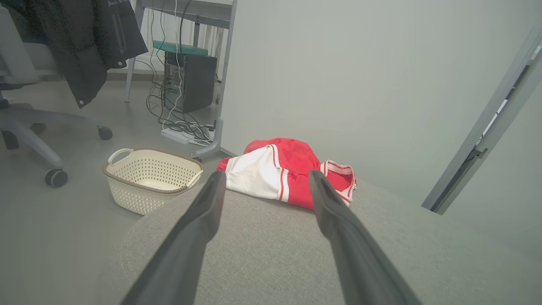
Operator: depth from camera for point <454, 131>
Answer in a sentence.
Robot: Point <454, 131> is at a depth of 603 mm.
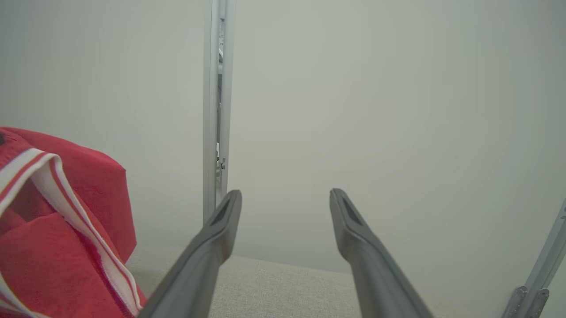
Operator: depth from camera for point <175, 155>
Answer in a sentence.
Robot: Point <175, 155> is at a depth of 653 mm.
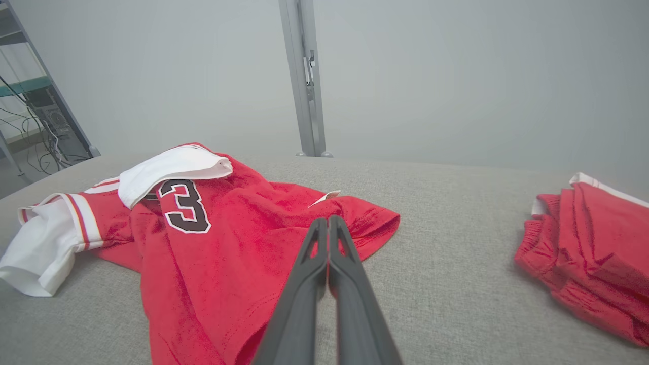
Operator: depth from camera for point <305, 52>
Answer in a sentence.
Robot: Point <305, 52> is at a depth of 591 mm.
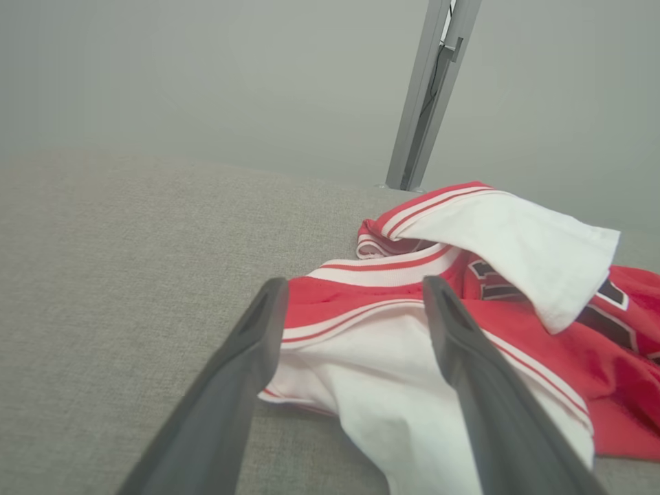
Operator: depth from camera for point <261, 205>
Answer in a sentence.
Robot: Point <261, 205> is at a depth of 292 mm.
